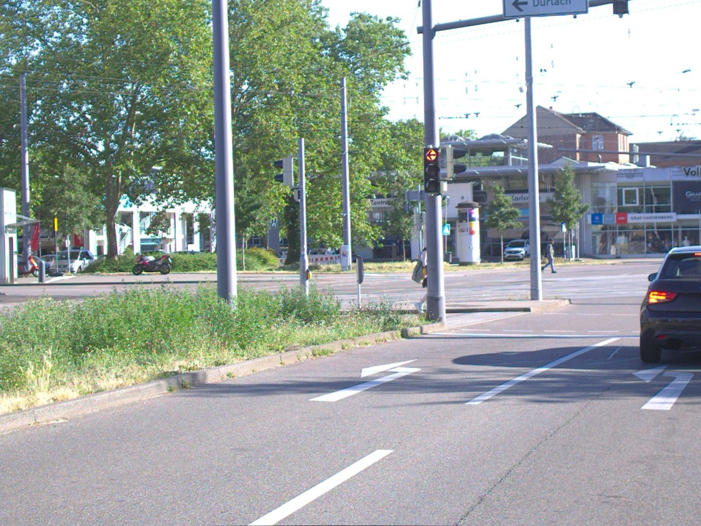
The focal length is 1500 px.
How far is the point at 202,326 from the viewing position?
2045cm

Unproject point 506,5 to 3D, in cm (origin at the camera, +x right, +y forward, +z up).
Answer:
(278, 2676, 456)

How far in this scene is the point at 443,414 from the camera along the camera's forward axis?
1292 cm

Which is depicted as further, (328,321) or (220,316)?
(328,321)

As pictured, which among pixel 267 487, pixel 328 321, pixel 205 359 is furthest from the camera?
pixel 328 321

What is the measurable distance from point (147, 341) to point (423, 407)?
5475mm

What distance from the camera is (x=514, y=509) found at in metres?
8.54

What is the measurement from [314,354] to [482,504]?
9.56 meters

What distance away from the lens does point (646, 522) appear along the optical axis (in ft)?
26.7

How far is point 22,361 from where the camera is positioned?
14140 millimetres

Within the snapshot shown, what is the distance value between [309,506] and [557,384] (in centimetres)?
744

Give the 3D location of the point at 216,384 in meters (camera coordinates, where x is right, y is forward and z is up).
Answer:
(-1.35, 15.15, -1.22)

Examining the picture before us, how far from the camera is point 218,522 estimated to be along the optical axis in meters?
8.00

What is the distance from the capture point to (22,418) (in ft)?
37.6

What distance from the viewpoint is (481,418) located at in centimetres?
1260

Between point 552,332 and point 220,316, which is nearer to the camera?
point 220,316

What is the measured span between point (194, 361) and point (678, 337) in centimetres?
563

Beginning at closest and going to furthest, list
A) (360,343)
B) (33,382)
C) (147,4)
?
(33,382)
(360,343)
(147,4)

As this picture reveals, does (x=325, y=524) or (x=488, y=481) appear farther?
(x=488, y=481)

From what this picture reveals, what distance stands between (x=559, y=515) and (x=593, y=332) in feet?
52.9

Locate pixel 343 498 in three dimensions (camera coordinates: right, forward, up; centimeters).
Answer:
(-4, 882, -137)

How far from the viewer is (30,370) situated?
14.1m

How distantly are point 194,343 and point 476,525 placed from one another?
30.9 ft
